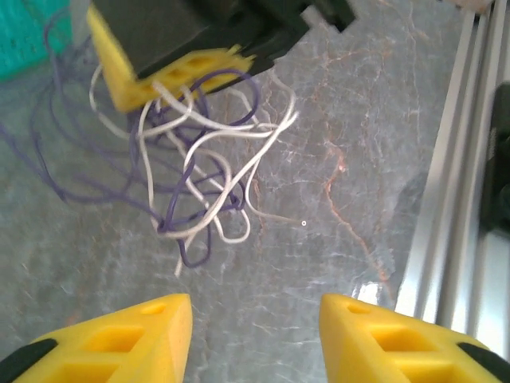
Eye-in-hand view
Give the vertical distance between the gripper's pointing direction and the teal basket @ [24, 17] in the hand-mounted camera view.
8.8 centimeters up

Relative to my gripper, is the teal basket @ [24, 17] on the left or the right?
left

Would moving the gripper 30 centimeters in its pointing direction leave it still before the teal basket @ [24, 17]? Reply YES or NO.
NO

